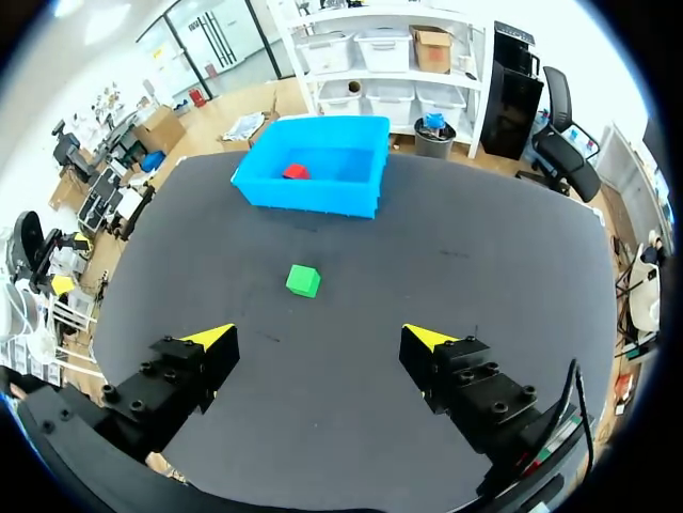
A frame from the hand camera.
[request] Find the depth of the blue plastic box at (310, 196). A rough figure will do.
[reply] Roughly 0.31 metres.
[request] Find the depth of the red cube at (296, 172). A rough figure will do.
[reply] Roughly 0.35 metres.
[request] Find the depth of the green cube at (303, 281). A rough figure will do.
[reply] Roughly 0.26 metres.
